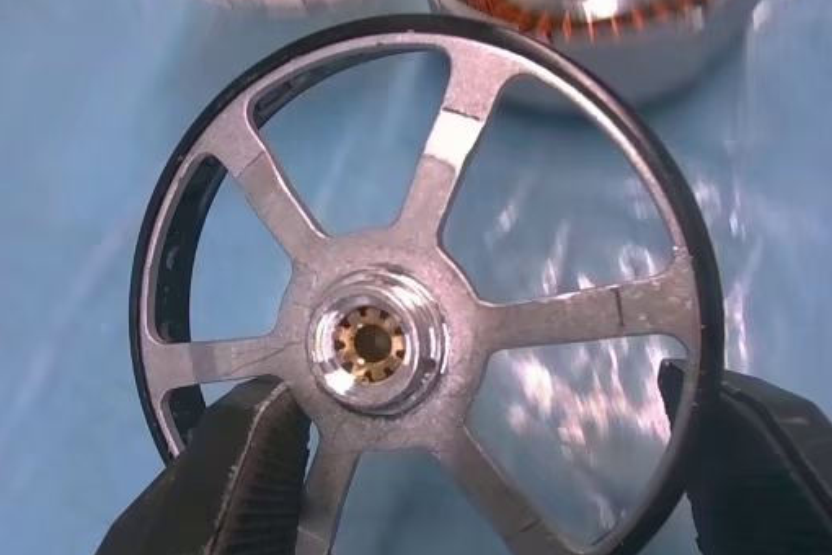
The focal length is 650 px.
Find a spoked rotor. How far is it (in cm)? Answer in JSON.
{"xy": [384, 338], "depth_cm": 8.8}
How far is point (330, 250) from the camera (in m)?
0.092
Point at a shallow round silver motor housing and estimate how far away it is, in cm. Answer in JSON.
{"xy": [645, 5], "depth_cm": 15.3}
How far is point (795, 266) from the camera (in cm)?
15.0
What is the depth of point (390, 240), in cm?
9.0
